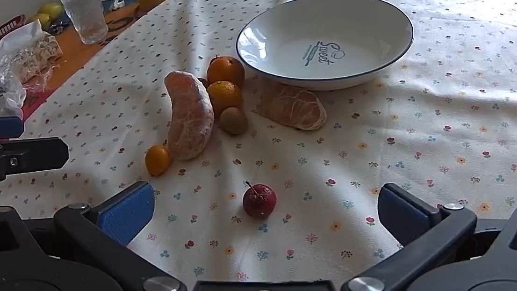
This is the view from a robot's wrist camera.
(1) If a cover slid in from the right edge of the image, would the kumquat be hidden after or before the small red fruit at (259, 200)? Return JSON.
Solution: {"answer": "after"}
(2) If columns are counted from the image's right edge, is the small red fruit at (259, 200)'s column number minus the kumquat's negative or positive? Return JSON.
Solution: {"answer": "negative"}
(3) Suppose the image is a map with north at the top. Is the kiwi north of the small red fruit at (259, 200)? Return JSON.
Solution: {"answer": "yes"}
